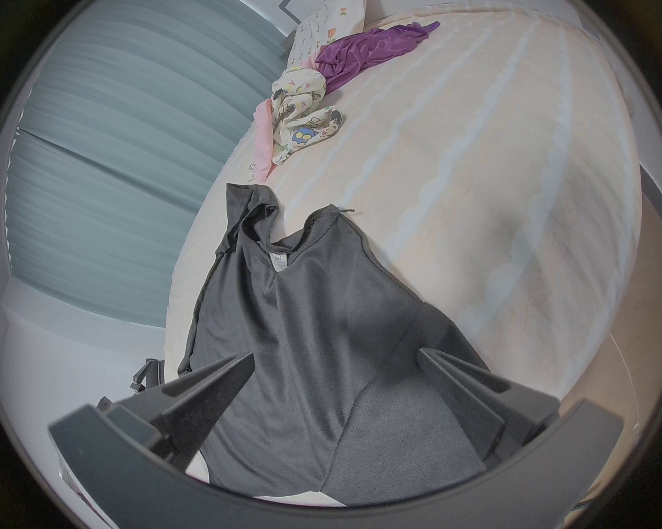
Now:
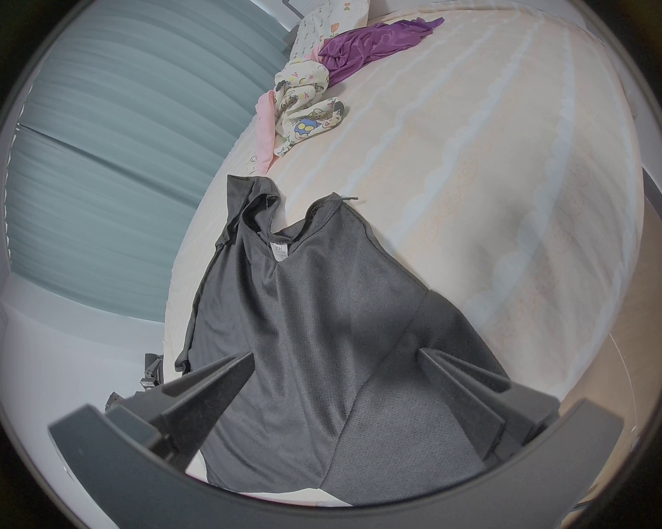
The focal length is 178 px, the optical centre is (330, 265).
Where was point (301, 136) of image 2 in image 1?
[298, 144]
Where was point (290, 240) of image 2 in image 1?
[289, 251]
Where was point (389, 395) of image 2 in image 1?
[384, 403]
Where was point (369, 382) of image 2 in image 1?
[366, 390]
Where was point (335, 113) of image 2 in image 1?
[332, 122]
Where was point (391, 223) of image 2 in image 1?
[386, 235]
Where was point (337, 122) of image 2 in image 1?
[333, 131]
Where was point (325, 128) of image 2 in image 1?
[322, 137]
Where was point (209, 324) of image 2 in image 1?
[210, 331]
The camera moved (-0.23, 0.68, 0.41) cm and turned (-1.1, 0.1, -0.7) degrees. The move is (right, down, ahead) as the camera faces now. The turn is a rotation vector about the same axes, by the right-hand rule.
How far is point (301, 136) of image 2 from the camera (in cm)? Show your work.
Same point in image 1: (298, 144)
Lens distortion: too large to triangulate
Estimated depth ≈ 25.3 cm
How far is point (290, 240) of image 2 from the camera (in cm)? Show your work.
Same point in image 1: (289, 251)
Lens distortion: small
Without the rotation = (289, 251) rotated by (1.1, -0.1, 0.7) degrees = (289, 247)
Shift in y = 247 − 240 = 7 px, too small to triangulate
Estimated depth ≈ 19.7 cm
